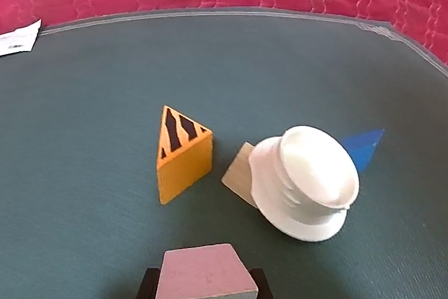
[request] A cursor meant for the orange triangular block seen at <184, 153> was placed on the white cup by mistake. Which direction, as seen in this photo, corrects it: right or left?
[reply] left
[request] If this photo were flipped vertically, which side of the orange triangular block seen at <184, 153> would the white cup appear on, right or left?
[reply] right
